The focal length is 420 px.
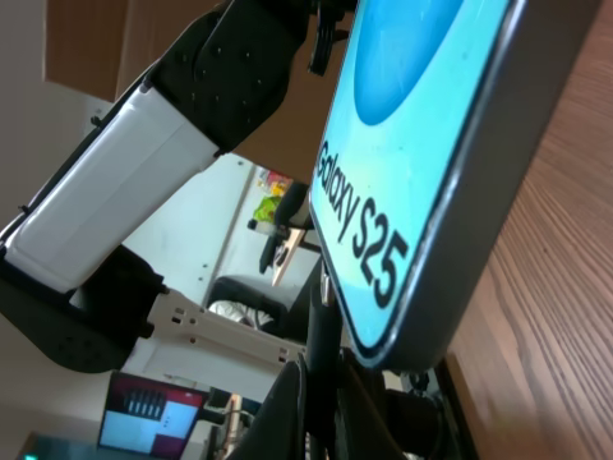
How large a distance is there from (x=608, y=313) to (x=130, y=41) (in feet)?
2.835

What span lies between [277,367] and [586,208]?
33.1 cm

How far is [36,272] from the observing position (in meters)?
0.296

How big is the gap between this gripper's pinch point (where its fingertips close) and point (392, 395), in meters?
0.409

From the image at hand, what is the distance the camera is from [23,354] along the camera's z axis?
3.206 meters

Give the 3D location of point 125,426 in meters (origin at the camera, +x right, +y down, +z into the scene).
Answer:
(-0.794, 0.863, 1.839)

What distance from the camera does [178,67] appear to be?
212mm

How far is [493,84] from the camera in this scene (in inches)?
1.33

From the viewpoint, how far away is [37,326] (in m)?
0.309

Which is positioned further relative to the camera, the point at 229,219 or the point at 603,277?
the point at 229,219

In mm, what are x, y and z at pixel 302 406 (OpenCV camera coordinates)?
(-1, 30, 71)

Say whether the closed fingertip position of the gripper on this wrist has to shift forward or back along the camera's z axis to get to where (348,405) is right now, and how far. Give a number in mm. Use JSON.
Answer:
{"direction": "back", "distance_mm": 25}

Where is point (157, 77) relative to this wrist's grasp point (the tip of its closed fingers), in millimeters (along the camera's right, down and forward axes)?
(-81, -114, 123)

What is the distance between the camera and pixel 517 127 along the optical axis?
35 mm

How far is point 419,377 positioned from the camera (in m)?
0.505

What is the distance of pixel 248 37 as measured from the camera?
19.7 centimetres

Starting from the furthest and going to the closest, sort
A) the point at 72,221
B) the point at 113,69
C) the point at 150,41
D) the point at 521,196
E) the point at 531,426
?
the point at 113,69, the point at 150,41, the point at 521,196, the point at 531,426, the point at 72,221

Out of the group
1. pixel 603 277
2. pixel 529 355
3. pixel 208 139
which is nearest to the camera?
pixel 208 139

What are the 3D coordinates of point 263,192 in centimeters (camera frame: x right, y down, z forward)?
(-28.3, -25.2, 278.6)

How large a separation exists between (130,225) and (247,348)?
166 mm

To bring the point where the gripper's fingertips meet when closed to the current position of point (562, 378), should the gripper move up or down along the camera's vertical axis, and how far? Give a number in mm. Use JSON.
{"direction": "down", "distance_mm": 97}

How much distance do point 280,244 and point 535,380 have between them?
221.8cm

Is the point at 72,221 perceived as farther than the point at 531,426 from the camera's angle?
No

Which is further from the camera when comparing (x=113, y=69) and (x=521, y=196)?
(x=113, y=69)

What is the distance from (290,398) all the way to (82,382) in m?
3.864

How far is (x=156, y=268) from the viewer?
3.050m

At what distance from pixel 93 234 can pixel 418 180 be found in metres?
0.283
